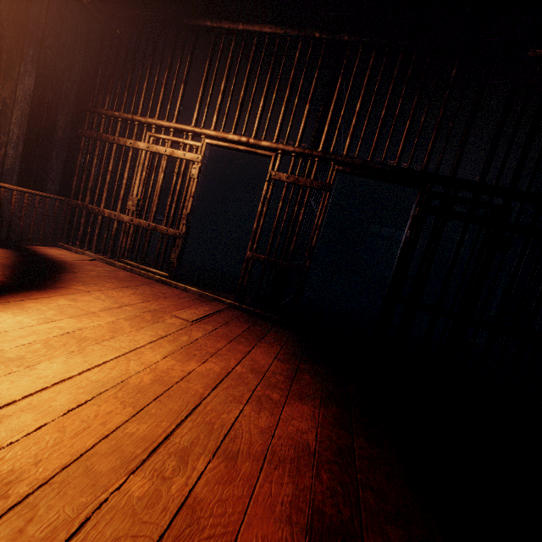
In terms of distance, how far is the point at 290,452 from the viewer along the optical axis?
1479mm

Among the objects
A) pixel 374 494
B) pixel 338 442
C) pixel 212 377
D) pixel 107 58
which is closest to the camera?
pixel 374 494

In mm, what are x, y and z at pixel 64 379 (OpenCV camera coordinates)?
(-1193, 629, 1567)

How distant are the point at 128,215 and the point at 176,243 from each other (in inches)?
41.1

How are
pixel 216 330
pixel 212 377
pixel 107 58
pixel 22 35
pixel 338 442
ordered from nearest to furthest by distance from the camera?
pixel 338 442 < pixel 212 377 < pixel 216 330 < pixel 22 35 < pixel 107 58

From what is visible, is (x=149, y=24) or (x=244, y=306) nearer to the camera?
(x=244, y=306)

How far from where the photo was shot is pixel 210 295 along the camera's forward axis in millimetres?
4090

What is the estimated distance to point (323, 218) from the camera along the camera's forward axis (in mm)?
3699

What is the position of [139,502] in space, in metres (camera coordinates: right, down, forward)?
(-0.50, 0.88, 1.03)

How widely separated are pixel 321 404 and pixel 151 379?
48.8 inches

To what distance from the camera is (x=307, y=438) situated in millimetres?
1634

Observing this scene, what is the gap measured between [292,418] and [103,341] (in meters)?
1.53

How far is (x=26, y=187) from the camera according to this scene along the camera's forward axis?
4.11m

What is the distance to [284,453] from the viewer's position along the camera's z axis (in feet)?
4.79

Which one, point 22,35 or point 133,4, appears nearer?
point 22,35

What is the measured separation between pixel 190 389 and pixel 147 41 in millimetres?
5264

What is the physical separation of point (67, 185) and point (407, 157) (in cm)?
723

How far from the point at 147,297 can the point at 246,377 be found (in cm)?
191

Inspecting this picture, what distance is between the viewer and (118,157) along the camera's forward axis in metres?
5.49

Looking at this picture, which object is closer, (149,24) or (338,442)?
(338,442)

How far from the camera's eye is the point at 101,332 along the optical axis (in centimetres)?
222

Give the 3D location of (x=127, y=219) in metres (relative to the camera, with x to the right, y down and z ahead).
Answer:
(-2.34, -0.83, 4.41)

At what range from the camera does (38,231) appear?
14.5 feet
